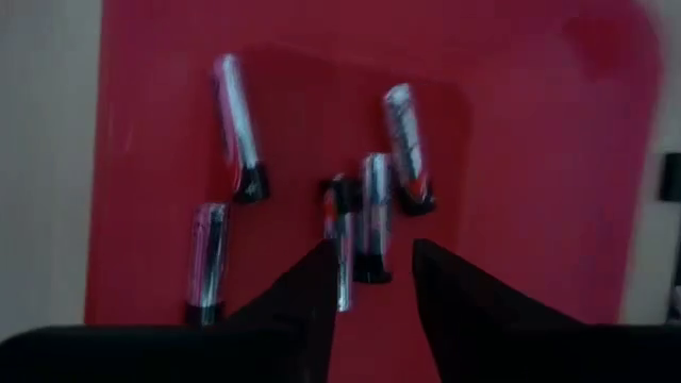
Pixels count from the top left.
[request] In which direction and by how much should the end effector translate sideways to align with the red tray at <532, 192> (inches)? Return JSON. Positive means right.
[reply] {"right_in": 3.0}
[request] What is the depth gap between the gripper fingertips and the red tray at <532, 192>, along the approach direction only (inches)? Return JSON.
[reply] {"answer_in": 2.0}
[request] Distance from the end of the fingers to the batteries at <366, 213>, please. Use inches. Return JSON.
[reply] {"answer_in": 1.1}
